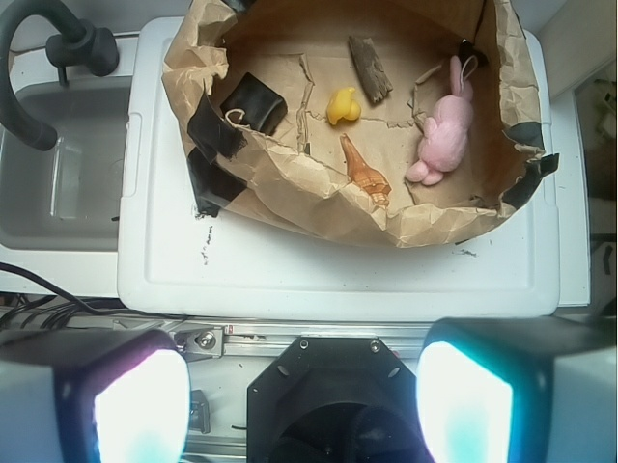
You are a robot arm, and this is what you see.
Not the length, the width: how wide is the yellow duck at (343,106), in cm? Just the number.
3.0

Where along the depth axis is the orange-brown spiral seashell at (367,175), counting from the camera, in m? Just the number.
0.275

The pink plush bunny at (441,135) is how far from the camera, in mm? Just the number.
258

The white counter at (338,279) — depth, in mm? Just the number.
286

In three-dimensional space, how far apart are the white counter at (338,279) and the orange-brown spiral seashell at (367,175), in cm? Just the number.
9.5

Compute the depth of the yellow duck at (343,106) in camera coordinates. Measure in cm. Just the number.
28.1

